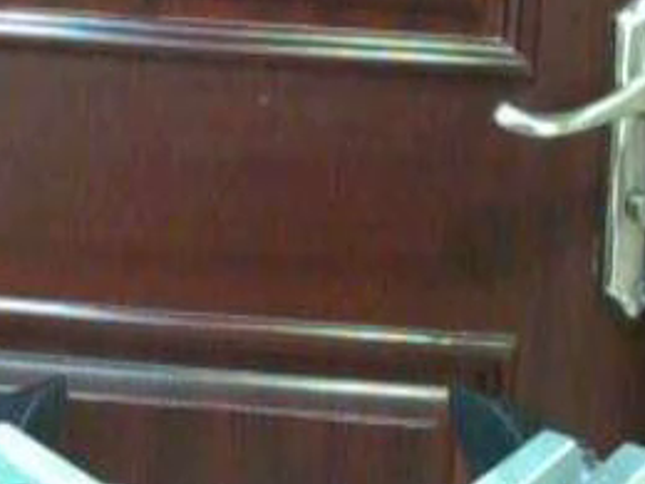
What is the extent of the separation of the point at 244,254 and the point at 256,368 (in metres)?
0.053

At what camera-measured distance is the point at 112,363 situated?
485 mm

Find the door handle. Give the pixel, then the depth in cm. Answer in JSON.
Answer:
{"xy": [618, 112], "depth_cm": 44.8}

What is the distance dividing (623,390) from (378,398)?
14.5cm

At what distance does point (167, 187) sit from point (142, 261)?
37 mm

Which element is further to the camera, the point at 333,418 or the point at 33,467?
the point at 333,418

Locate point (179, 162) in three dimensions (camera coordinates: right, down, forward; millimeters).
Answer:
(-86, -36, 474)

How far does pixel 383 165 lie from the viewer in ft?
1.588

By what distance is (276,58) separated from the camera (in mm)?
471

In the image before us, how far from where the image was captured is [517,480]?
14.1 cm

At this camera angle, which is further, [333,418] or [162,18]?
[333,418]

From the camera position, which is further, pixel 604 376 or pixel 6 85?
pixel 604 376

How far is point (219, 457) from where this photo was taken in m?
0.497

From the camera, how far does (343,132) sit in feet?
1.574

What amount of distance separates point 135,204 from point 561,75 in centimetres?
25.8

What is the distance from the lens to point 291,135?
0.477m

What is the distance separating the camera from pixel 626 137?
1.574ft

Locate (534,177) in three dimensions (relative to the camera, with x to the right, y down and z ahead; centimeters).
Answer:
(12.3, -3.0, 49.2)
